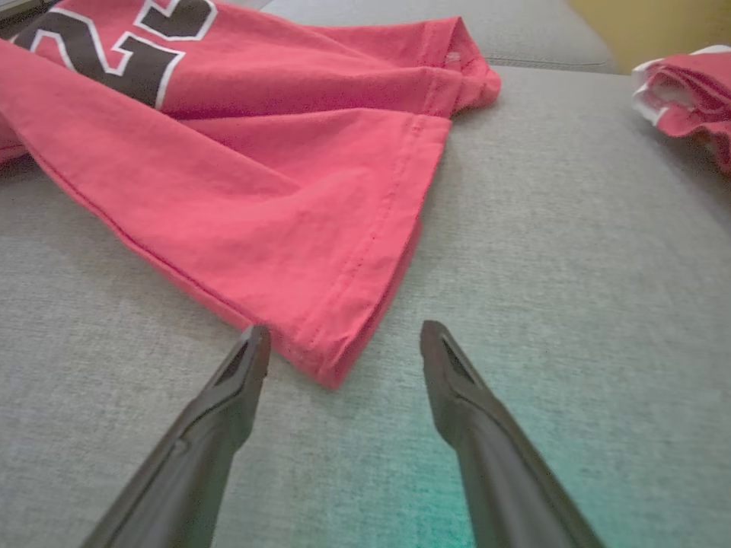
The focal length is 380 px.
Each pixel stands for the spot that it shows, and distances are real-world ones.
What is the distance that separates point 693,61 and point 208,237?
267 mm

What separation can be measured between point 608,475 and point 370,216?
117 mm

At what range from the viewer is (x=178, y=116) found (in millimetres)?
179

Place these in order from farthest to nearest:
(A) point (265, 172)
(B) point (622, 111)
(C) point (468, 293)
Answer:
(B) point (622, 111) > (A) point (265, 172) > (C) point (468, 293)

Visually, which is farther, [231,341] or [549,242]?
[549,242]

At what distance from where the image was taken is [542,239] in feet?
0.533

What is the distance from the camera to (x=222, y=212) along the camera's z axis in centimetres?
15.3

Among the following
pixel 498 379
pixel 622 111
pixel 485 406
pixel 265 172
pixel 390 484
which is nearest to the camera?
pixel 485 406

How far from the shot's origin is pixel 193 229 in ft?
0.470

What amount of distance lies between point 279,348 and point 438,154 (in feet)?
0.389

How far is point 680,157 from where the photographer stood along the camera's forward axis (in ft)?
0.711

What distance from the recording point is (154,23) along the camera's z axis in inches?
7.44

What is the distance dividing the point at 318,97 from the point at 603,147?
0.159 meters

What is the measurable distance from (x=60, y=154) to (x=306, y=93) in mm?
115

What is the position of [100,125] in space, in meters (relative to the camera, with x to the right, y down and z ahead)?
(-0.112, -0.064, 0.155)

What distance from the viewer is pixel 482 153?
20.7cm

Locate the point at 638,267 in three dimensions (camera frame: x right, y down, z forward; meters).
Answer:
(0.109, -0.002, 0.155)

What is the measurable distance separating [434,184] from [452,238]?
38 millimetres

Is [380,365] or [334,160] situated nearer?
[380,365]

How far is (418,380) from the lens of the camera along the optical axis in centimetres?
11.9

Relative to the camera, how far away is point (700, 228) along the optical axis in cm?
17.4

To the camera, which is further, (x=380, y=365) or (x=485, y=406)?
(x=380, y=365)

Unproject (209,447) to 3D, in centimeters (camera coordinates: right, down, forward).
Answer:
(-3.0, 3.3, 6.7)
